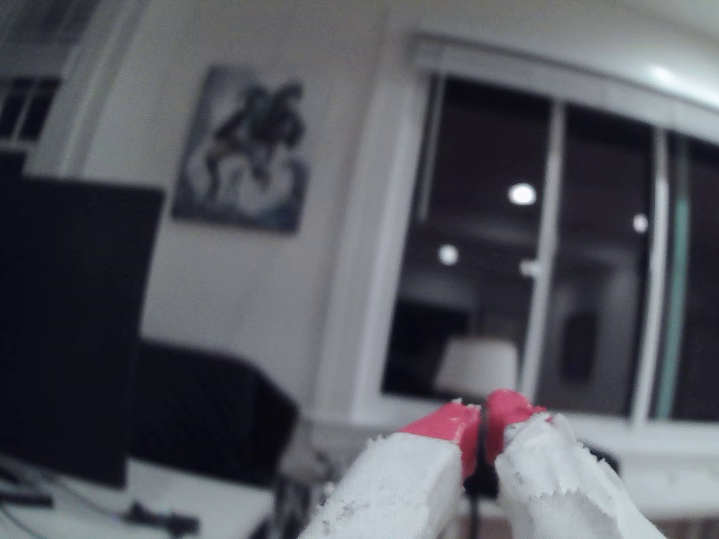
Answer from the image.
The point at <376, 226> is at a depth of 204 centimetres.
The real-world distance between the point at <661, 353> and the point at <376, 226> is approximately 112 centimetres.
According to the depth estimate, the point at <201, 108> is 213 centimetres from the camera.
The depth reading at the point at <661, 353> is 200 centimetres.
